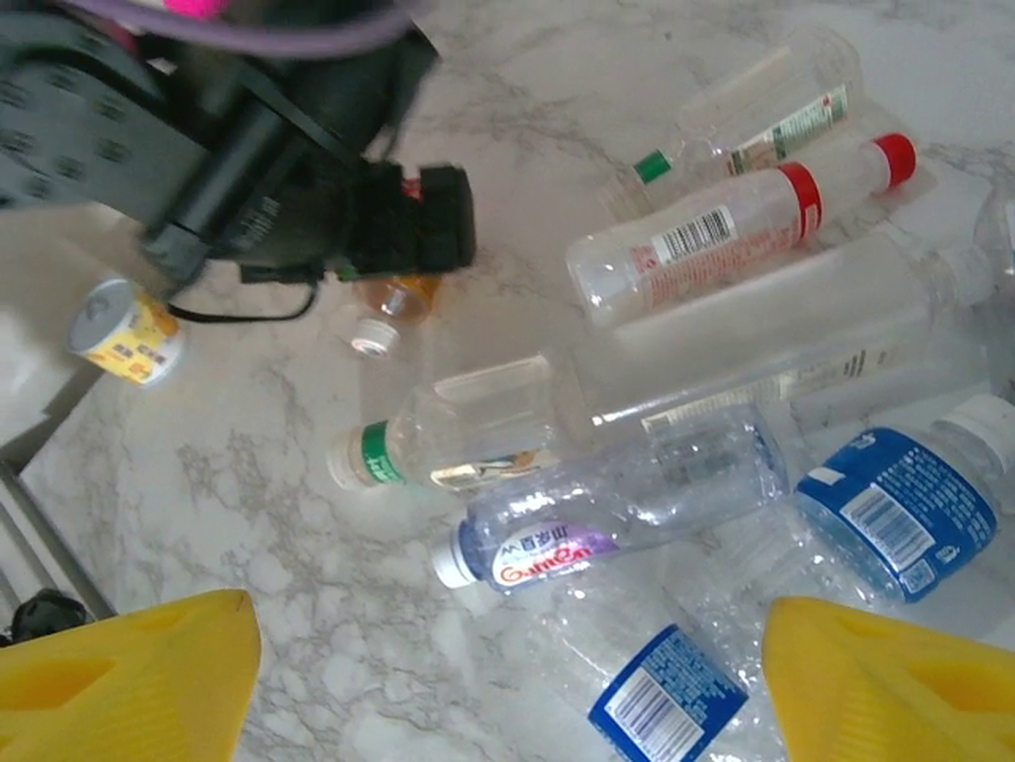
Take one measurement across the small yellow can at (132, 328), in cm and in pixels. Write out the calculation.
True span ≈ 7.1 cm
Edges: (109, 370), (150, 297)
Span in the image = √((150 - 109)² + (370 - 297)²) = 84 px
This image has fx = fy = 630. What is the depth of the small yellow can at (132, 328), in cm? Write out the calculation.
Distance = focal length · true span / span in the image = 630 · 7.1 / 84 = 53.2 cm
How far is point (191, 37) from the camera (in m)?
0.208
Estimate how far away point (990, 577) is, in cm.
27.2
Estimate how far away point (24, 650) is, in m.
0.071
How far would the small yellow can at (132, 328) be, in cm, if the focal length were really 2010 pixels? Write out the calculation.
Distance = focal length · true span / span in the image = 2010 · 7.1 / 84 = 169.9 cm
